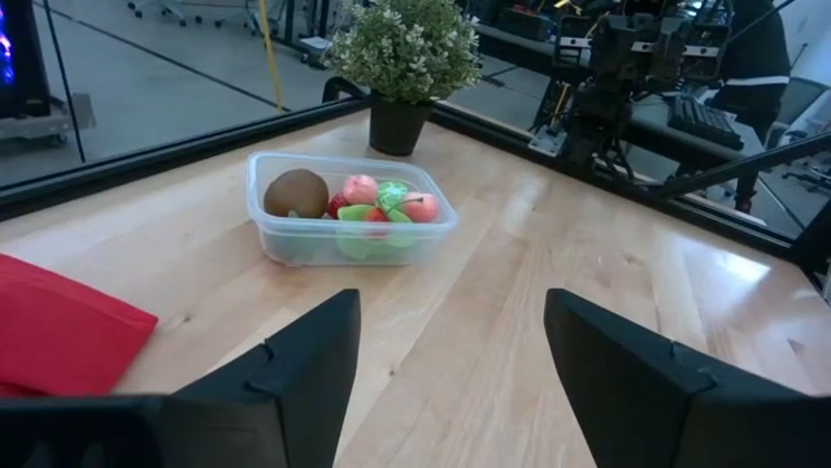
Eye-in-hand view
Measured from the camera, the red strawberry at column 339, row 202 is 15.3 inches away.
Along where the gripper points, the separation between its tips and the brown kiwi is 10.0 inches.
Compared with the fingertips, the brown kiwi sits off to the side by 4.5 inches left.
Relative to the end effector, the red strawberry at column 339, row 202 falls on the left.
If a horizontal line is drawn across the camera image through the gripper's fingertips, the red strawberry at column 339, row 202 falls above it.
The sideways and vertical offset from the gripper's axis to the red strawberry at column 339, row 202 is 3.3 inches left and 1.8 inches down.
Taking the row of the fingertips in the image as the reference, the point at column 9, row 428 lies below it.
